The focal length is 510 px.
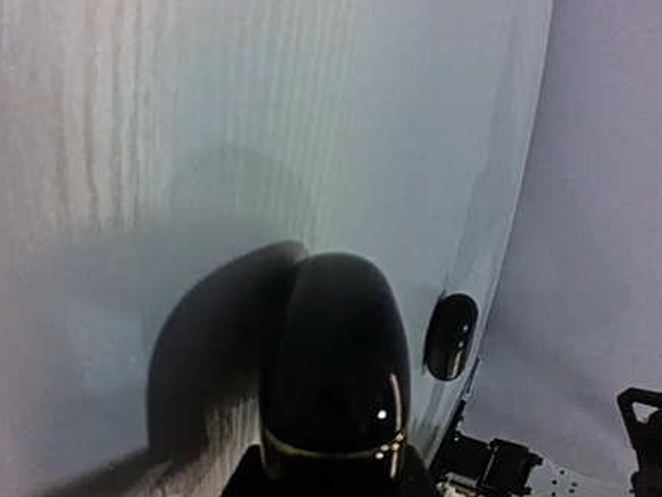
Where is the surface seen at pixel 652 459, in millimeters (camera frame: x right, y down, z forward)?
(262, 180, 346)

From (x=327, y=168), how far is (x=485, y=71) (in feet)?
0.584

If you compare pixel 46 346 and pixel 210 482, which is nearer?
pixel 46 346

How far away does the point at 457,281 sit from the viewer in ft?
1.110

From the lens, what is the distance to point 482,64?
23.6cm

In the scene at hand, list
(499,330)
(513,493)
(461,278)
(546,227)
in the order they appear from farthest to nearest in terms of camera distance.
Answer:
(499,330)
(546,227)
(513,493)
(461,278)

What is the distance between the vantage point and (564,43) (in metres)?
0.693

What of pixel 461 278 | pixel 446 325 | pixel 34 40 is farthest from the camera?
pixel 461 278

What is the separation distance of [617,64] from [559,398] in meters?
0.587

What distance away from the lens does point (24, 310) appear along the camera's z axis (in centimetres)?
4.9

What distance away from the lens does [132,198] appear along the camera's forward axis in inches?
2.37

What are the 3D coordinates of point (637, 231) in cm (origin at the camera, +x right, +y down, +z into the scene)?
(48.7, -1.7, 72.5)

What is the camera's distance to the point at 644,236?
28.39 inches

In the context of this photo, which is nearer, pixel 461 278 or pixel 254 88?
pixel 254 88

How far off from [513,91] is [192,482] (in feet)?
1.219

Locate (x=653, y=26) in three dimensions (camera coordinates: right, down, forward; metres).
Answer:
(0.492, -0.324, 0.623)

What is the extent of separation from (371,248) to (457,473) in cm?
70.0

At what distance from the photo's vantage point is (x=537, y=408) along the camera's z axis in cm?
88.9

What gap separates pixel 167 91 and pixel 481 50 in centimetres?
20.1

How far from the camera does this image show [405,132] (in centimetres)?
14.9

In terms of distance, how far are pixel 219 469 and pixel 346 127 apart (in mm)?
79

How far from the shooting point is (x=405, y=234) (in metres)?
0.181
